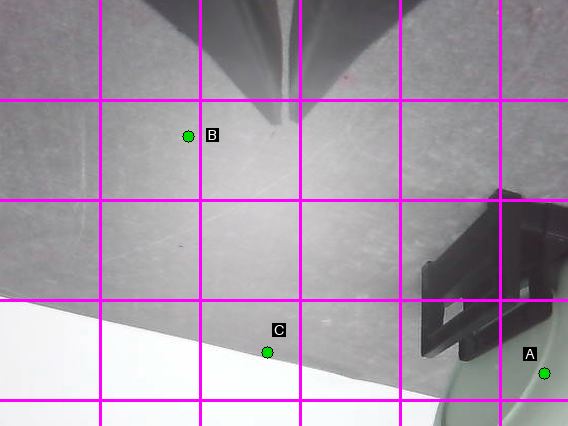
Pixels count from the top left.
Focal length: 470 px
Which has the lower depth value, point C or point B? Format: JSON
{"estimate": "point B"}
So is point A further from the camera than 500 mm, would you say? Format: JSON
{"estimate": false}
